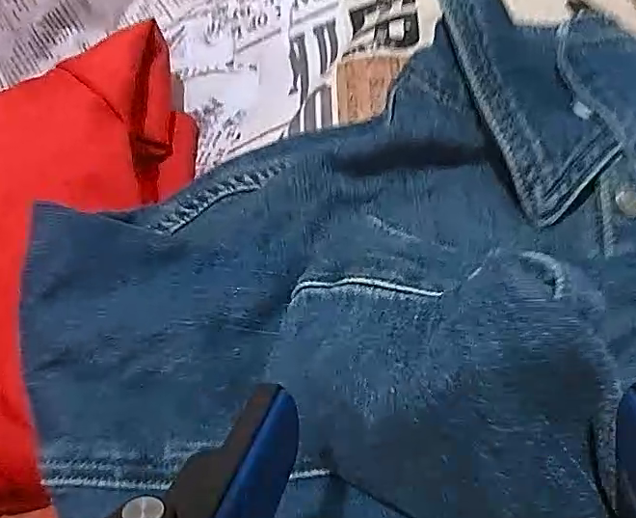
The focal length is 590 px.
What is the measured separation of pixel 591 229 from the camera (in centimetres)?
21.3

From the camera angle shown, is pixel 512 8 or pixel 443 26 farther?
pixel 512 8

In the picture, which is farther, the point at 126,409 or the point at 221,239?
the point at 221,239

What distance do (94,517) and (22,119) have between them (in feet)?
0.709

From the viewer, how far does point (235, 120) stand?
0.328m

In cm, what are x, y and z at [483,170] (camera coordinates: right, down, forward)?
(6.6, -3.6, 22.9)

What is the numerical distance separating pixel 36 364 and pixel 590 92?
0.253 meters

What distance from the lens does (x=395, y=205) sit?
0.227 meters

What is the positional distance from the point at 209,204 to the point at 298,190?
0.122ft

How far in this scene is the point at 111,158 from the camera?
26.8 centimetres

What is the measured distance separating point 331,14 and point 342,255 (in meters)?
0.177

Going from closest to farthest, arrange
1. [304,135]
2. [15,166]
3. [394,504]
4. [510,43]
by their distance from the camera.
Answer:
[394,504] < [510,43] < [304,135] < [15,166]

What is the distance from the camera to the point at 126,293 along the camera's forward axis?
19.8 cm

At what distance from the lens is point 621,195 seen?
0.215 metres

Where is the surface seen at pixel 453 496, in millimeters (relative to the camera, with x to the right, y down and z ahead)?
(30, 57, 131)

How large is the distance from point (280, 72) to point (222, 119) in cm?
4.3

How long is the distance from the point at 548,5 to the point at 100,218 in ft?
0.808

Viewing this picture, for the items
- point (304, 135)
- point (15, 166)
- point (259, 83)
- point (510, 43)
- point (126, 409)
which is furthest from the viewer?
point (259, 83)

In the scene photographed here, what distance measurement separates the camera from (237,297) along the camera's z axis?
0.207 m

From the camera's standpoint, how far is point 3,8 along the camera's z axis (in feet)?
1.323

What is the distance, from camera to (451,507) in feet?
0.430

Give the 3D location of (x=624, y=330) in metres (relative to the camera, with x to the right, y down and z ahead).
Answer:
(0.103, 0.025, 0.180)

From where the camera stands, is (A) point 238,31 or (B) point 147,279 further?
(A) point 238,31
